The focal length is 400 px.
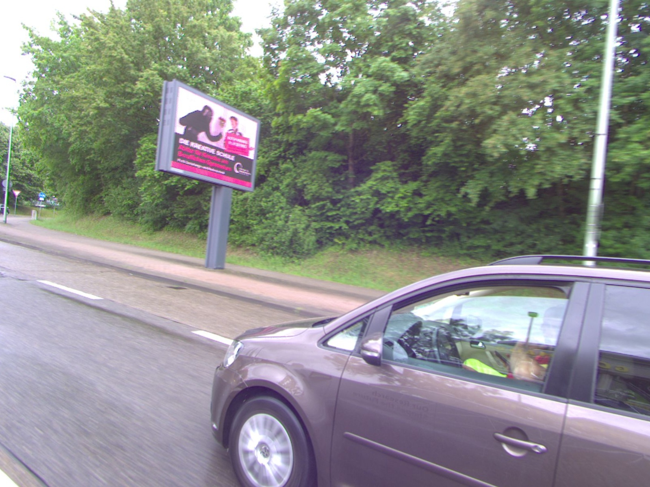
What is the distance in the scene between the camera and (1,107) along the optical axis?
27650mm

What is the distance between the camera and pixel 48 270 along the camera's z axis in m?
11.1

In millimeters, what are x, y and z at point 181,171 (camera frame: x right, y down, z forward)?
(-4612, -2230, 13266)

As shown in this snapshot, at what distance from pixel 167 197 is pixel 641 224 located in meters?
22.8

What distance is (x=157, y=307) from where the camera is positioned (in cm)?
791

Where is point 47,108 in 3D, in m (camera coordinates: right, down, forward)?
(-19.74, -9.24, 29.99)

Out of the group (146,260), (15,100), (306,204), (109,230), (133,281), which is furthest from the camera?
(15,100)

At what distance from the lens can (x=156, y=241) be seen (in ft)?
81.4

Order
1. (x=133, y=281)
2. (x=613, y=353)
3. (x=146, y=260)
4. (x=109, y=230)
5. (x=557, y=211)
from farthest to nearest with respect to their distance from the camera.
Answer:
(x=109, y=230) → (x=557, y=211) → (x=146, y=260) → (x=133, y=281) → (x=613, y=353)

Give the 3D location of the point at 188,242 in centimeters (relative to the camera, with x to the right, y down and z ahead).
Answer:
(-786, -8, 2368)

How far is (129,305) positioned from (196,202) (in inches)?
635

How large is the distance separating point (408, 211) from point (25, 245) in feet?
51.5

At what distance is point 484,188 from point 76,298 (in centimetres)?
1142

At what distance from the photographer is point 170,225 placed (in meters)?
26.1

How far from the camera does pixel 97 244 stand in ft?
68.4

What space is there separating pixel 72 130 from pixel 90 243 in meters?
8.13

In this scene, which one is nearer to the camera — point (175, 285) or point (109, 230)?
point (175, 285)

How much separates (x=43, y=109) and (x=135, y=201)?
1135 cm

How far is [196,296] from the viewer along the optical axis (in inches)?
385

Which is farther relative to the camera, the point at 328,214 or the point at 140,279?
the point at 328,214

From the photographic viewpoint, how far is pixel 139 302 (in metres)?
8.21

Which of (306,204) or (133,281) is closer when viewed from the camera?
(133,281)

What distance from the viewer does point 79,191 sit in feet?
109
